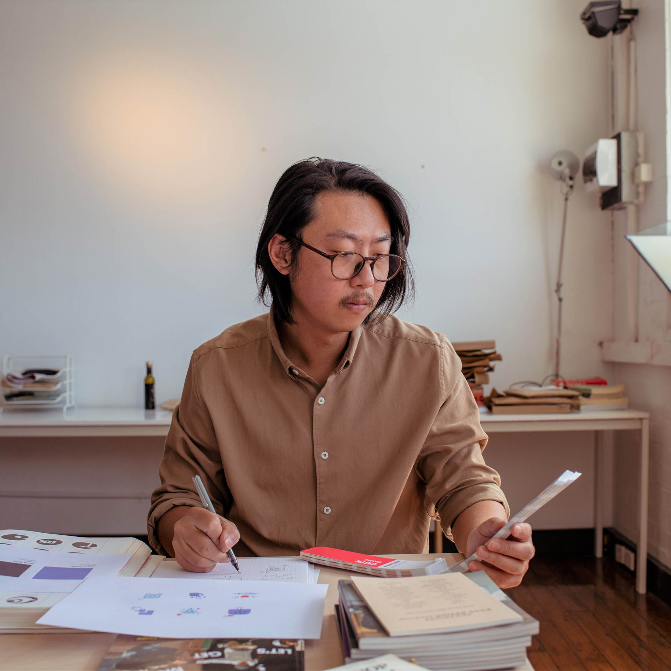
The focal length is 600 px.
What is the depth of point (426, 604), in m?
0.679
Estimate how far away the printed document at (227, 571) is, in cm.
93.6
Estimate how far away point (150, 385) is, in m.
2.891
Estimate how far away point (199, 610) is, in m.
0.760
